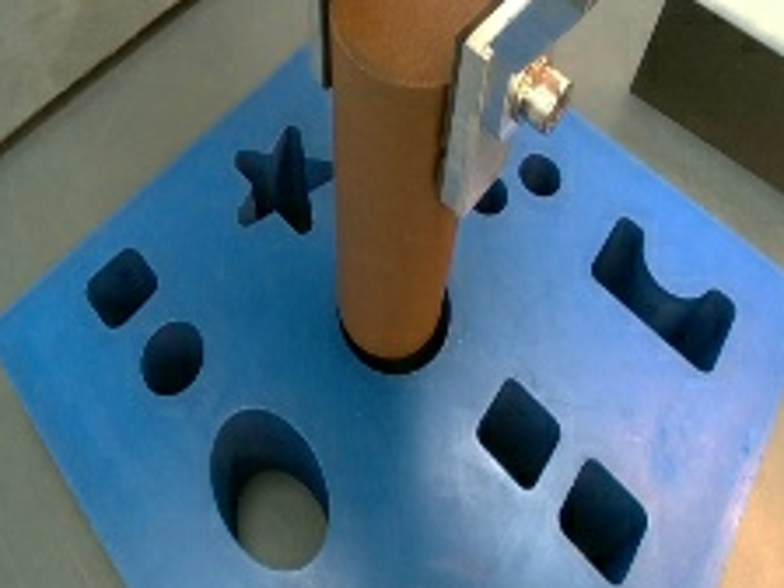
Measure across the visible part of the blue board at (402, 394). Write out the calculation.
True span ≈ 27.3 cm
Edges: (9, 313), (753, 467)
Span in pixels = √((753 - 9)² + (467 - 313)²) = 760 px
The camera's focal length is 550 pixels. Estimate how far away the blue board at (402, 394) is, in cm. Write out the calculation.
Distance = focal length × true span / span in pixels = 550 × 27.3 / 760 = 19.8 cm
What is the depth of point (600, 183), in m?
0.242
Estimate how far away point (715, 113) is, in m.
0.313
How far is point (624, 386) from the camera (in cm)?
19.9
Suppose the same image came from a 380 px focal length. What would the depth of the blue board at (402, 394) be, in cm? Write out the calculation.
Distance = focal length × true span / span in pixels = 380 × 27.3 / 760 = 13.7 cm
